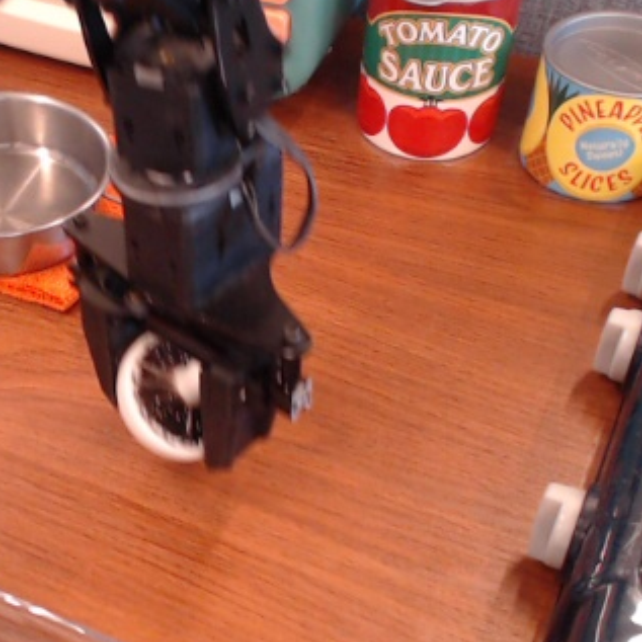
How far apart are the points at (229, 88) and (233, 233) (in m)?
0.06
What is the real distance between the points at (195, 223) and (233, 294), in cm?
3.2
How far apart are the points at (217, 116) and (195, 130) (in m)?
0.01
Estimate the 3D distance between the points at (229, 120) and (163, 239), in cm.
4.7
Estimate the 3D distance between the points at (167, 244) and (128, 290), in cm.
4.7
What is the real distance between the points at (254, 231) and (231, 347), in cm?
3.7
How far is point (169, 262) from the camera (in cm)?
37.6
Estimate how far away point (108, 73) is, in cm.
35.1
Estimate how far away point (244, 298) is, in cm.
38.3
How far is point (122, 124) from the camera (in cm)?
34.9
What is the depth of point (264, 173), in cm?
37.8
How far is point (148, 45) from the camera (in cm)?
34.1
